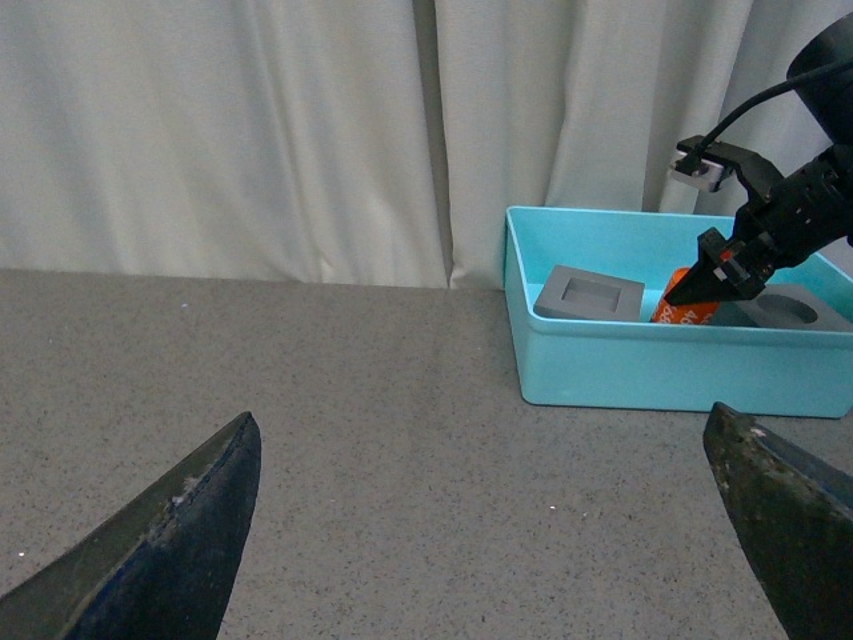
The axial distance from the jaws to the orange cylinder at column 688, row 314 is 33.9 centimeters.
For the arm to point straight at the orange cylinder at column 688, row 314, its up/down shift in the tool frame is 16.0 centimeters down.
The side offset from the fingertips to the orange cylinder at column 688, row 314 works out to 22.7 centimeters right.
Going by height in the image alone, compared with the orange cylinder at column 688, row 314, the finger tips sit lower.
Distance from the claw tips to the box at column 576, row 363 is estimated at 36.9 centimeters.
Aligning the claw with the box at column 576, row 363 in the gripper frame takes 11.8 centimeters right and 18.5 centimeters down.
